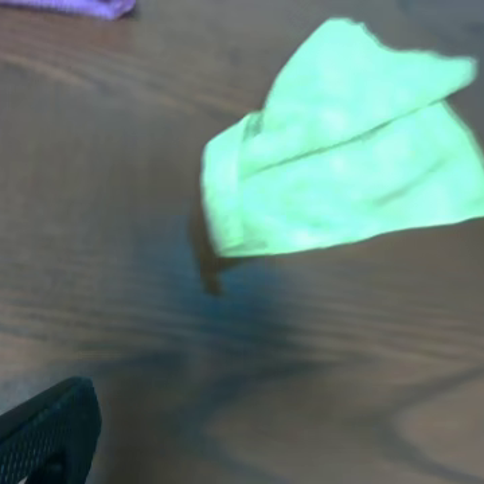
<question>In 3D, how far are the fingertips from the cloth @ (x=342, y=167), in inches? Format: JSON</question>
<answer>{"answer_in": 10.6}</answer>
